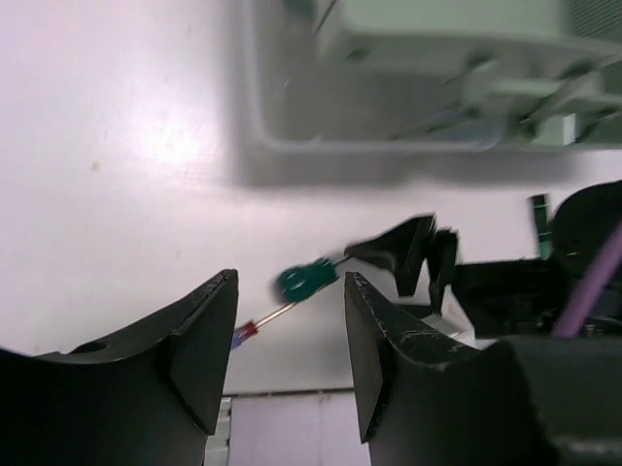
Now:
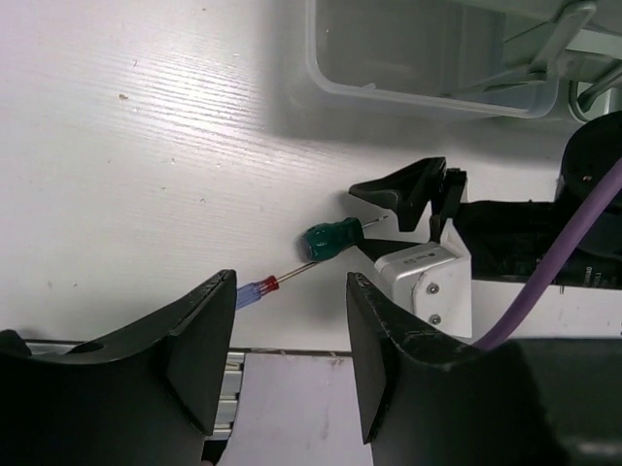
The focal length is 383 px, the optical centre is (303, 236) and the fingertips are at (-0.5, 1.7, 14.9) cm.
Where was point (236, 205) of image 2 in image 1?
[211, 257]
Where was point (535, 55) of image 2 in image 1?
[461, 101]
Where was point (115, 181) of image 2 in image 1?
[93, 244]
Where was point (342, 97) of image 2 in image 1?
[294, 150]
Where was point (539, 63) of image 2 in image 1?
[468, 106]
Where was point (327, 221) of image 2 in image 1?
[299, 264]
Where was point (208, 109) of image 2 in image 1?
[177, 170]
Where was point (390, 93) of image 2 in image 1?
[340, 142]
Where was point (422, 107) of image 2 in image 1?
[373, 151]
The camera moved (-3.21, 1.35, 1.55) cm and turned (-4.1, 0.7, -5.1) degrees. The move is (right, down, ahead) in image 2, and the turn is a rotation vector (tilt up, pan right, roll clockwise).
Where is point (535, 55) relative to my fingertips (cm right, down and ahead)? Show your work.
Match in image 1: (461, 101)
Lens distortion: small
With the camera's turn undone = (461, 101) rotated by (4.1, -0.7, 5.1) degrees = (473, 85)
Parallax in x = 473 - 535 = -62 px
Pixels from centre = 473 - 303 = 170 px
Depth = (focal length × move right - pixels from centre × move ahead) / parallax = (383 × (-3.21) - 170 × 1.55) / (-62) = (-1229.43 - 263.5) / (-62) = -1492.93 / (-62) = 24.1 cm
Right of the camera ≈ 14.9 cm
Down from the camera ≈ -11.5 cm
Offset = (right, down, depth) - fingertips = (14.9, -11.5, 24.1) - (-0.5, 1.7, 14.9) = (15.4, -13.2, 9.2) cm
Is that point where the fingertips would close? no
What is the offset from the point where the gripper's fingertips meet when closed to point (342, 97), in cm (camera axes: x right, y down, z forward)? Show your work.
Match in image 1: (294, 150)
Lens distortion: small
With the camera's turn undone = (294, 150) rotated by (4.1, -0.7, 5.1) degrees = (298, 120)
Parallax in x = 298 - 342 = -44 px
Pixels from centre = 298 - 303 = -5 px
Depth = (focal length × move right - pixels from centre × move ahead) / parallax = (383 × (-3.21) - (-5) × 1.55) / (-44) = (-1229.43 - (-7.75)) / (-44) = -1221.68 / (-44) = 27.8 cm
Right of the camera = (x - centre x) × depth / focal length = (342 - 303) × 27.8 / 383 = 2.8 cm
Down from the camera = (y - centre y) × depth / focal length = (97 - 236) × 27.8 / 383 = -10.1 cm
Offset = (right, down, depth) - fingertips = (2.8, -10.1, 27.8) - (-0.5, 1.7, 14.9) = (3.3, -11.8, 12.9) cm
Is that point where the fingertips would close? no
